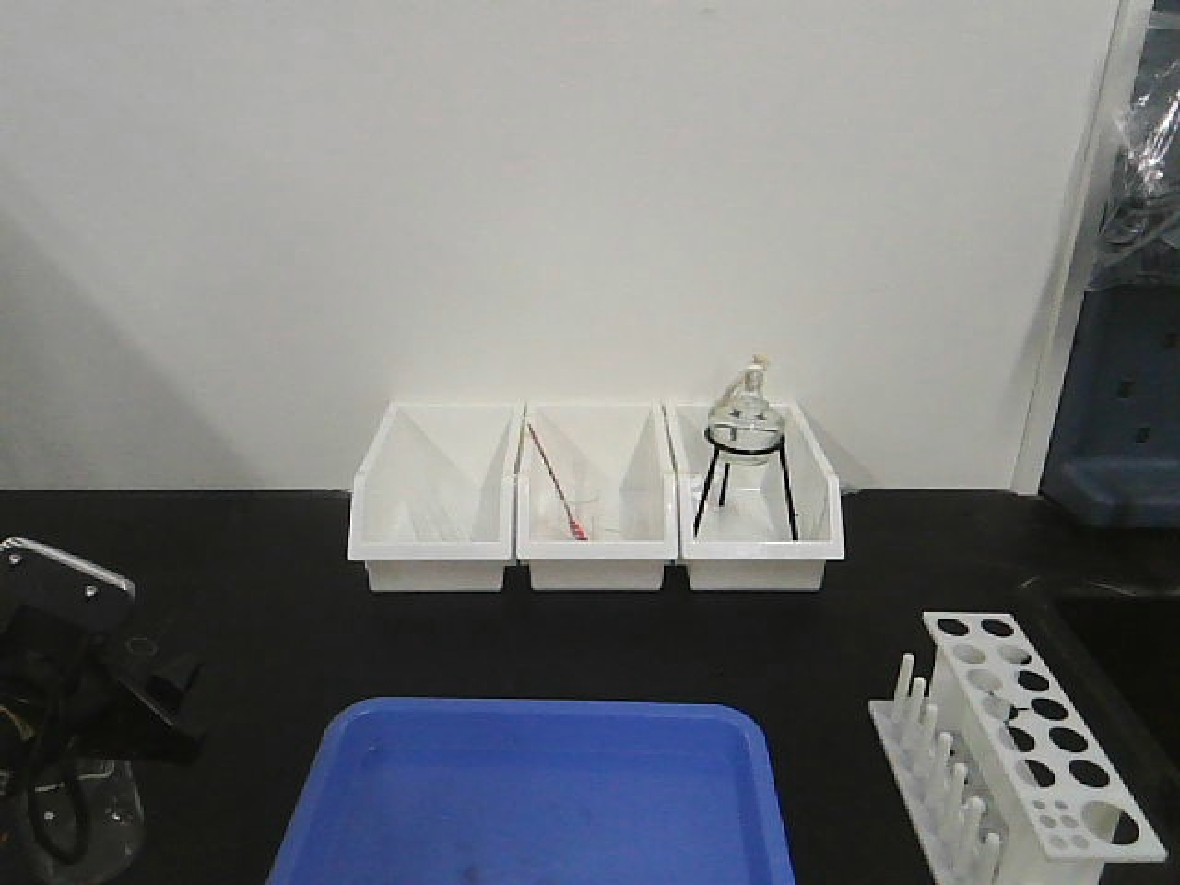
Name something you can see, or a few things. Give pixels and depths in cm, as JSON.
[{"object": "small glass beaker in bin", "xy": [583, 517], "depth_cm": 98.9}, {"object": "glass alcohol lamp", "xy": [743, 423], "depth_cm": 93.9}, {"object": "grey pegboard drying rack", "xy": [1127, 336], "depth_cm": 97.8}, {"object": "plastic bag of pegs", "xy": [1136, 235], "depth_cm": 87.6}]
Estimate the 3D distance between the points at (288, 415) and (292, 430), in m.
0.02
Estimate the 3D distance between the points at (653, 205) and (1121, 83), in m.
0.46
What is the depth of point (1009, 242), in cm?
97.2
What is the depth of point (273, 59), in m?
0.90
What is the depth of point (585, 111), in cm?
91.3
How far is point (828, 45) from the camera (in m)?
0.89
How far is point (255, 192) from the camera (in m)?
0.95
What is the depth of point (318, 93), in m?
0.91
